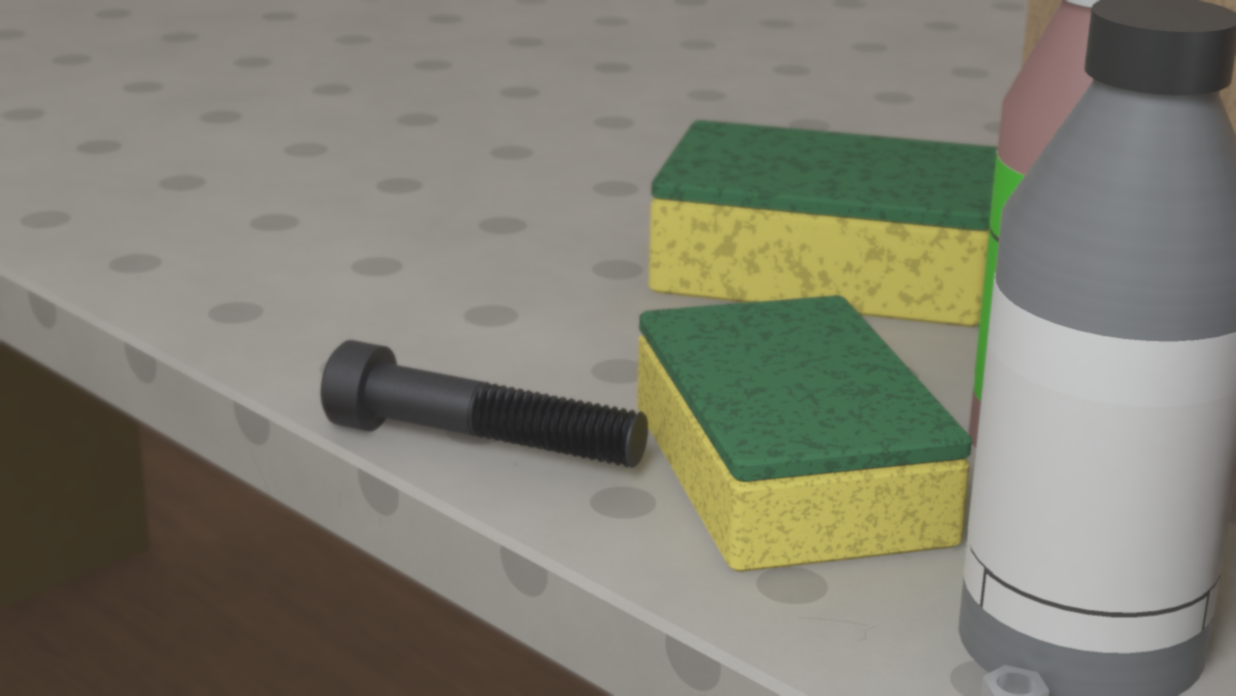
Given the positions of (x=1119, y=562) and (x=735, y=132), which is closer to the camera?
(x=1119, y=562)

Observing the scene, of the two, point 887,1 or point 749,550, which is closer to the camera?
point 749,550

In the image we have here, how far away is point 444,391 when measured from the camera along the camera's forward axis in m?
0.538

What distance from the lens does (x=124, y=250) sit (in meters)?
0.679

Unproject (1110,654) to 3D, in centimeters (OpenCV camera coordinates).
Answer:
(10.9, 6.8, 43.0)

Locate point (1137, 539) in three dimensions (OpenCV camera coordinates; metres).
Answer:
(0.112, 0.041, 0.418)

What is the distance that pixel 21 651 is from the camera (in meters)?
2.137

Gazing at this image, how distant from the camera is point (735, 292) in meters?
0.643

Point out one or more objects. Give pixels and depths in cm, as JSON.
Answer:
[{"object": "bottle", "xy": [1113, 372], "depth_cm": 40.3}, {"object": "bolt", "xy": [473, 407], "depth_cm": 53.4}]

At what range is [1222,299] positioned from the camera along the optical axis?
1.305 feet

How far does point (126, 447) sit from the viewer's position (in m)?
2.273

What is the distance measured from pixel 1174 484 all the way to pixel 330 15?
64.9 centimetres

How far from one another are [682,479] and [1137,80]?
18.1 centimetres

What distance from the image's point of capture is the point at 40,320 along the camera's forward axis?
0.651 meters

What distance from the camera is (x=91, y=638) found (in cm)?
216.3

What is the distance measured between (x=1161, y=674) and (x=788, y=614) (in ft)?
0.289

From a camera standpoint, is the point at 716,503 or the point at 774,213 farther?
the point at 774,213

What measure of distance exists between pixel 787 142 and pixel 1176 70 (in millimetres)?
291
